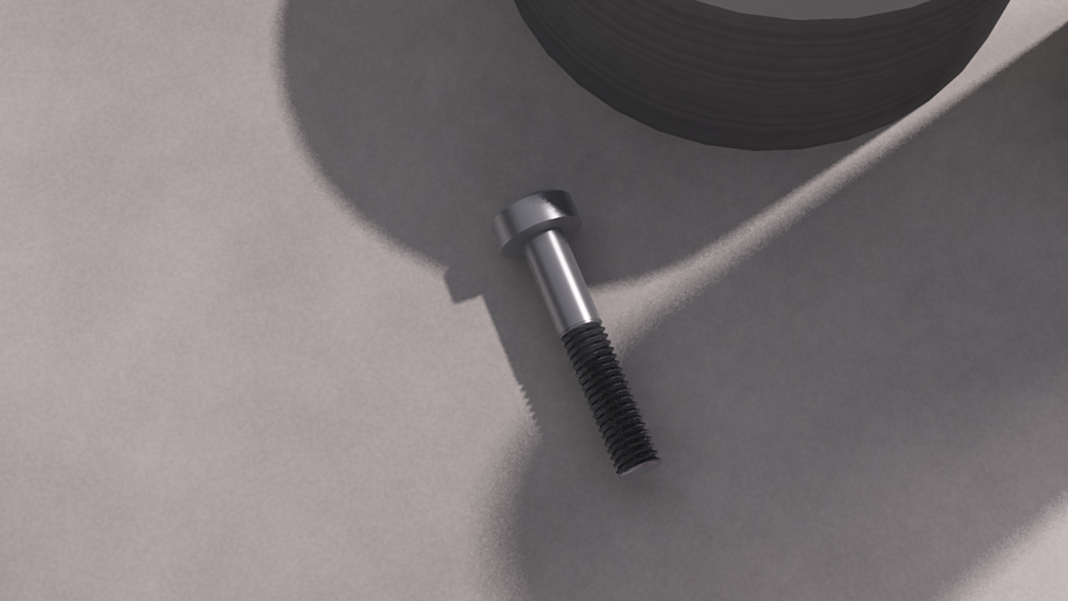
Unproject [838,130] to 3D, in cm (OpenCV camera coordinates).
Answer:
(5.5, -3.1, 26.3)

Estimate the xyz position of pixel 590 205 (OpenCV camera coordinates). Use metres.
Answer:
(0.010, -0.017, 0.265)

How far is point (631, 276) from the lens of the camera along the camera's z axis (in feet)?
0.85

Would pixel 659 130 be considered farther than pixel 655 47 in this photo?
Yes

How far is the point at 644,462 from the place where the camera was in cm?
23.8

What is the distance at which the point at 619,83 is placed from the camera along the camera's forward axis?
0.854ft

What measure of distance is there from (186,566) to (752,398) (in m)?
0.10

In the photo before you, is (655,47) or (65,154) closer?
(655,47)

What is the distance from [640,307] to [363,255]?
0.05 m

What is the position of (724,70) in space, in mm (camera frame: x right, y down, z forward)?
(31, -38, 241)

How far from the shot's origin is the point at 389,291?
26.0 cm

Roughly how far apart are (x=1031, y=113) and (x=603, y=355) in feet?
0.31

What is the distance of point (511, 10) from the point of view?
0.911 ft

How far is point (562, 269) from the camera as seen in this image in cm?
24.9

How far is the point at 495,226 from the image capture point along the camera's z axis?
0.828 feet

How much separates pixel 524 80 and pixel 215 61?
0.190 feet

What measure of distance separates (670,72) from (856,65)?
1.21 inches

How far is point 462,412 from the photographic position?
0.829 feet

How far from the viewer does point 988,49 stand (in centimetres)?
27.5
